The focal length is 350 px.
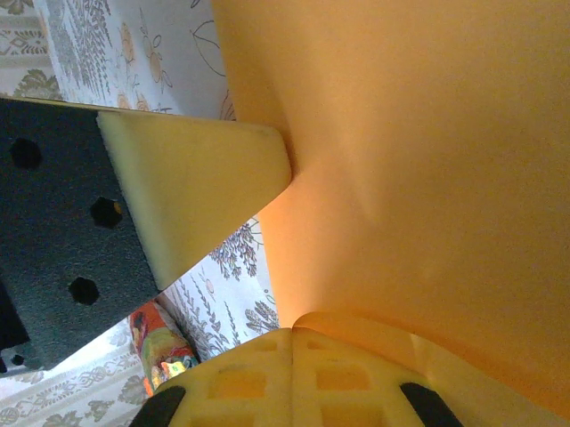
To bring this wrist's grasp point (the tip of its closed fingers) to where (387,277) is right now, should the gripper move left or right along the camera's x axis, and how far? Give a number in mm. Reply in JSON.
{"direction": "right", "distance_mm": 19}

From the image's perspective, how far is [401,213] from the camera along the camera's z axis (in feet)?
0.208

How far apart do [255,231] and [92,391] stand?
71.4 centimetres

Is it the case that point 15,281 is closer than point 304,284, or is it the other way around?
point 15,281

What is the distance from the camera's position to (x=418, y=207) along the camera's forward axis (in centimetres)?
6.0

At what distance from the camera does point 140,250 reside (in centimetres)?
6.6

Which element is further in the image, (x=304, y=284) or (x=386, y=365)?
(x=304, y=284)

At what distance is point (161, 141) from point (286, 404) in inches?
2.02

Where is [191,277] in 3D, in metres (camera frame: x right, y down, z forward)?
(-0.055, 0.037, 0.197)

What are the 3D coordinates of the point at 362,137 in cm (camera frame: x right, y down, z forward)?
(1.4, -1.4, 6.6)

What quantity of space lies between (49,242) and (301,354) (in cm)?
5.5

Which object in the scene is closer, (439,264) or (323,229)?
(439,264)

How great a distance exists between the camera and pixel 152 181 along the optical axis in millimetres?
64

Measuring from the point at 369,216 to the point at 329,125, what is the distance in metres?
0.020

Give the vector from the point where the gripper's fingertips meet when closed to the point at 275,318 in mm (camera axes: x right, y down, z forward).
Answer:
(-5, 1, 28)

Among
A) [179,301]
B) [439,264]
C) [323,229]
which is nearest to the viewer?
[439,264]

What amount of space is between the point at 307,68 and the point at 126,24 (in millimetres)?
134

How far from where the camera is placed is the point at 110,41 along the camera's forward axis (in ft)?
0.638

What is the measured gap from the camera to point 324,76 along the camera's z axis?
7.0cm

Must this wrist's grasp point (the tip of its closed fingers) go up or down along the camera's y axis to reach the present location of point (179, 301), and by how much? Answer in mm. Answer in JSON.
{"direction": "down", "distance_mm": 25}

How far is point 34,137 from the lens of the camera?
6.2 cm

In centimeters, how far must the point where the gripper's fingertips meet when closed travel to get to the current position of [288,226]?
3.2

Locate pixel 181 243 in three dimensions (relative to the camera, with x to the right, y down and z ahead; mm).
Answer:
(-21, 6, 68)

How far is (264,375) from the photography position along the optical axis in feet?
0.225

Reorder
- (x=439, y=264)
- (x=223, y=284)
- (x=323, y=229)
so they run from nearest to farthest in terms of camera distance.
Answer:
(x=439, y=264) → (x=323, y=229) → (x=223, y=284)

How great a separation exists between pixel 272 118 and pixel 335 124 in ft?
0.074

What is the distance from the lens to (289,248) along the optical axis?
9.7 cm
